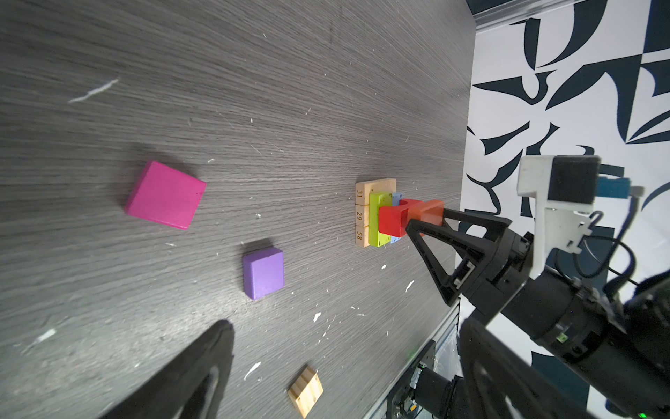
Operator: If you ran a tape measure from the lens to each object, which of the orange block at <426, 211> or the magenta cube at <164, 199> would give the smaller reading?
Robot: the magenta cube
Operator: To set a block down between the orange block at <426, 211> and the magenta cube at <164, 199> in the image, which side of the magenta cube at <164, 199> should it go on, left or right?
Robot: right
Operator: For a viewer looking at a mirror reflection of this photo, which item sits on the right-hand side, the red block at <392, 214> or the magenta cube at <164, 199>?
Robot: the magenta cube
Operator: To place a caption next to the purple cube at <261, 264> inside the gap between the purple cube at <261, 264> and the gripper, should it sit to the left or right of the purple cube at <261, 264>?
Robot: right
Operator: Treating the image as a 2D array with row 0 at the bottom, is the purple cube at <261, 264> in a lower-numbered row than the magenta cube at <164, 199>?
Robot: yes
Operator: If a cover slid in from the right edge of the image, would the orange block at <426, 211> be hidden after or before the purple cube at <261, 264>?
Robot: before
